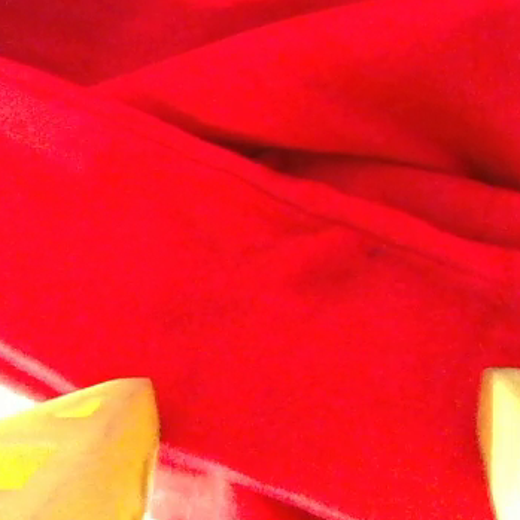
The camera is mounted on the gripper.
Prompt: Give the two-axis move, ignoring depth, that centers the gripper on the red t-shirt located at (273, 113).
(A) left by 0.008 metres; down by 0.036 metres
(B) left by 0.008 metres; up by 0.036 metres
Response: B

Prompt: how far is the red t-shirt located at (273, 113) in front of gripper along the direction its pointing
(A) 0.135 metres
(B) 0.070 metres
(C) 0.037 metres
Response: C

